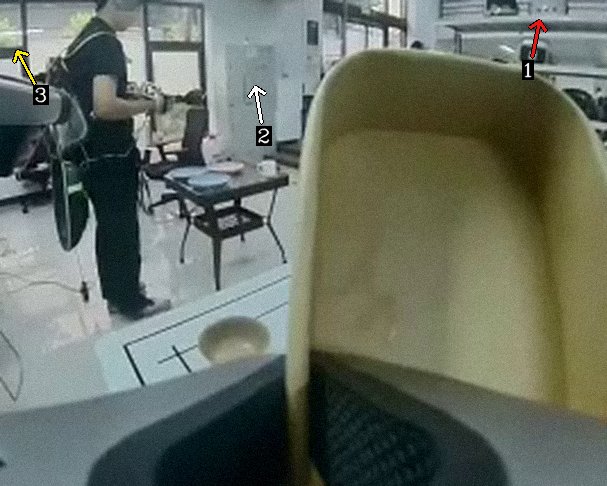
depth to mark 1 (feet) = 7
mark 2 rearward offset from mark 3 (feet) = 6
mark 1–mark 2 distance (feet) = 13
